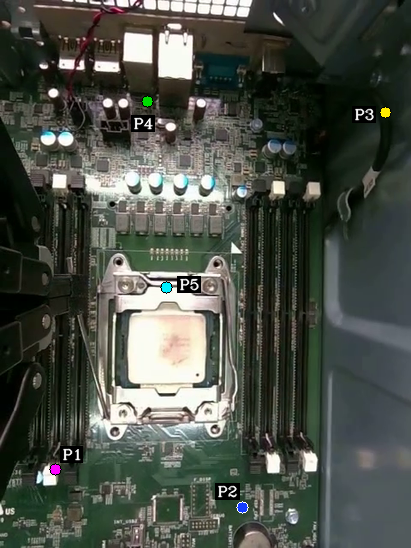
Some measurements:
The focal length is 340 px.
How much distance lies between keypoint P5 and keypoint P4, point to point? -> 11 centimeters
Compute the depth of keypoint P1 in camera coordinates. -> 17 centimeters
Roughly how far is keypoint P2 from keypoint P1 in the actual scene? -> 11 centimeters
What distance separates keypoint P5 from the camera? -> 19 centimeters
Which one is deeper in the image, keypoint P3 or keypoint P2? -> keypoint P2
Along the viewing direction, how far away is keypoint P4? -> 19 centimeters
